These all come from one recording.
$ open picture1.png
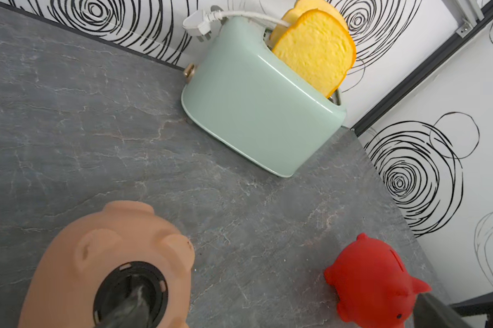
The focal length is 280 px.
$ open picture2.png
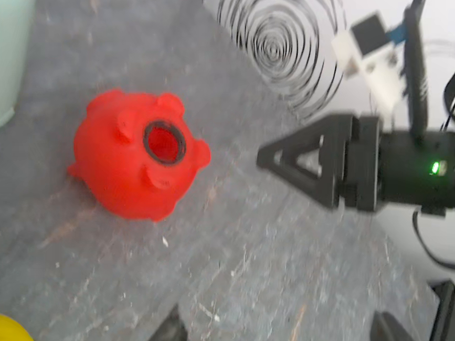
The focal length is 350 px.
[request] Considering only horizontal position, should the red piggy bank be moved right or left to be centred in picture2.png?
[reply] Right
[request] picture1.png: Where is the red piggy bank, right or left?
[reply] Right
